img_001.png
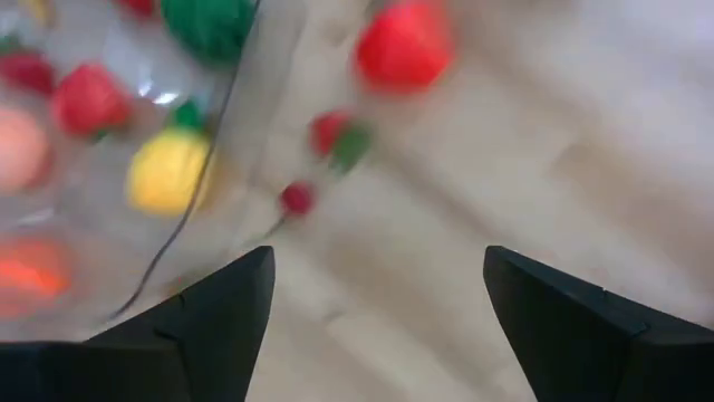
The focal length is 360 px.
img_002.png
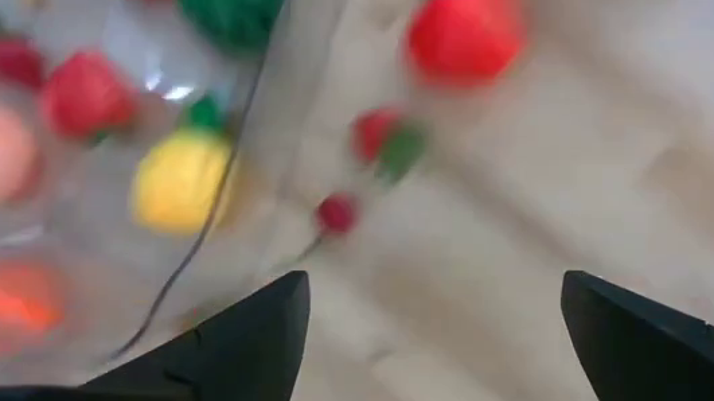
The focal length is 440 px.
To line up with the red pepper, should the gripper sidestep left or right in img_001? left
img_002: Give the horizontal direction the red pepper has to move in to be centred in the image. right
